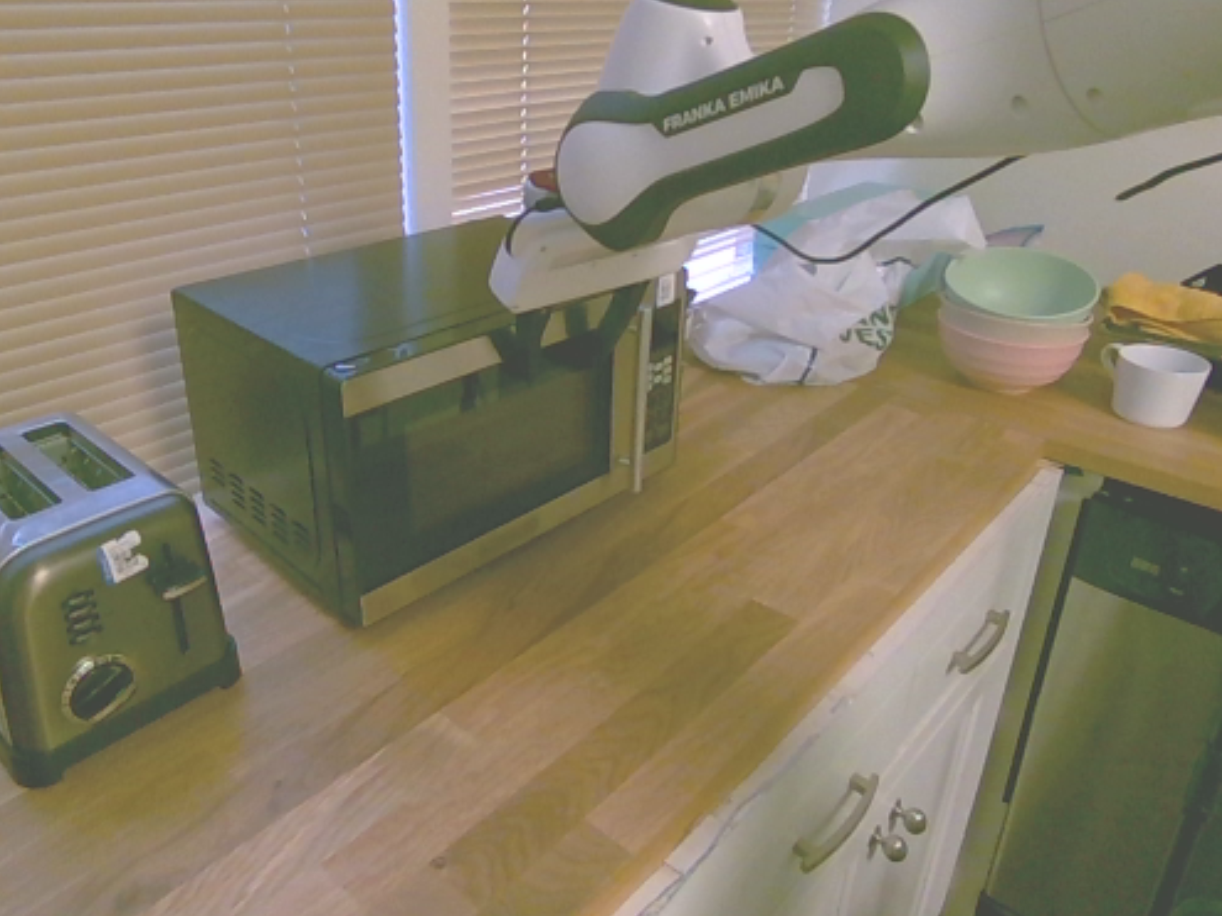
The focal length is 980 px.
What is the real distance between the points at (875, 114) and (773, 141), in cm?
5.5
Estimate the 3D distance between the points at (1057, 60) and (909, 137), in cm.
7.0
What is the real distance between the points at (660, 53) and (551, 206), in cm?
13.7
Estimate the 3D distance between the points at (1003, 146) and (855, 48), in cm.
8.7
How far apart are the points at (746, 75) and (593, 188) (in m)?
0.121
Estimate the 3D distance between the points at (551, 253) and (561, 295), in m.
0.053
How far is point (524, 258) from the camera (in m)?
0.745
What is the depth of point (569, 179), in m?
0.615
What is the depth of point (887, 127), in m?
0.473
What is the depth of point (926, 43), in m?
0.457
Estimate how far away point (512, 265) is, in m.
0.756
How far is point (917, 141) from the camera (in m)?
0.480
